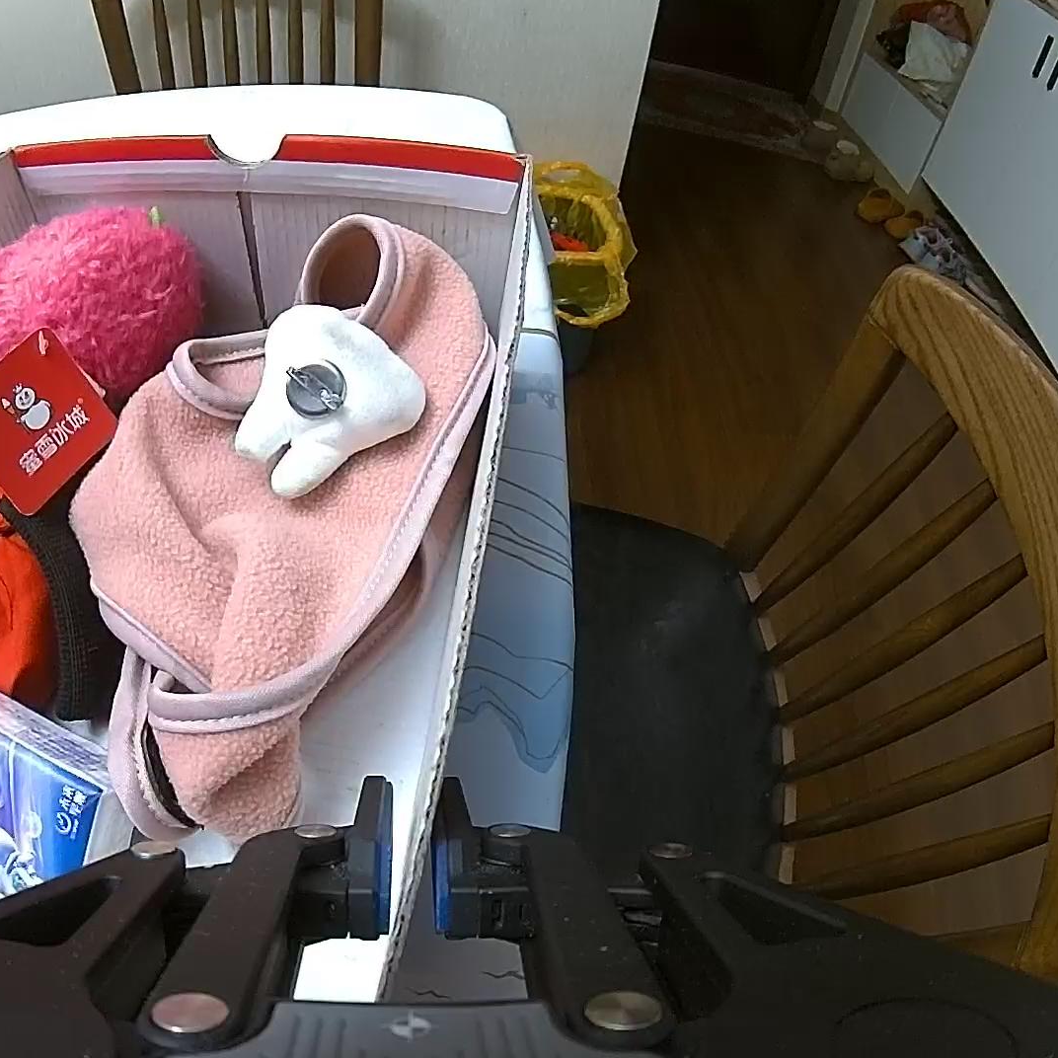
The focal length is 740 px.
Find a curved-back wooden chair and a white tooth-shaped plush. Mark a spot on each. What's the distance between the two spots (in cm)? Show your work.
Curved-back wooden chair: at (1008, 571), depth ≈ 34.2 cm
White tooth-shaped plush: at (334, 404), depth ≈ 20.7 cm
Offset in the image plane ≈ 38.2 cm
Depth offset = 34.2 - 20.7 = 13.5 cm
Distance = √(offset in the image plane² + depth offset²) = √(38.2² + 13.5²) = 40.5 cm
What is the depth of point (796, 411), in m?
1.303
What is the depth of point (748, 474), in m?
1.219
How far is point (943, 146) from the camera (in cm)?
144.3
